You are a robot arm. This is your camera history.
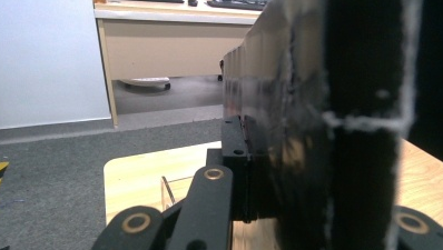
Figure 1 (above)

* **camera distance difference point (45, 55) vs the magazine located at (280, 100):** 1.14 m.
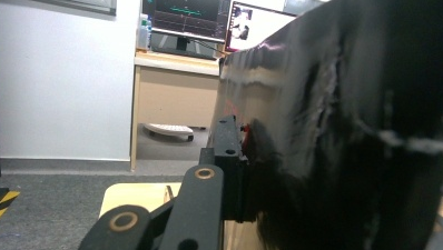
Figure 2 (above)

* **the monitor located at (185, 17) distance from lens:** 1.66 m.
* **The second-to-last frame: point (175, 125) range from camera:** 1.65 m.
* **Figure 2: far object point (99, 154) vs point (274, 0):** Point (274, 0).
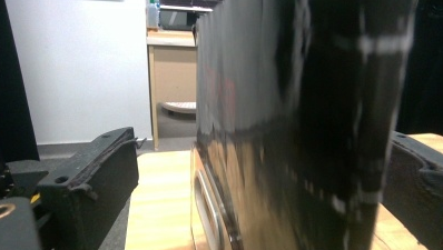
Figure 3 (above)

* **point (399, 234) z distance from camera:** 0.34 m.
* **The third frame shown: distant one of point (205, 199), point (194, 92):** Point (194, 92).
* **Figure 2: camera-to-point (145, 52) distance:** 1.37 m.
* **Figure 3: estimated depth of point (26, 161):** 1.37 m.
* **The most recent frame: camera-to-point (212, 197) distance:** 0.17 m.
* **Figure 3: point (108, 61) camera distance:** 1.31 m.
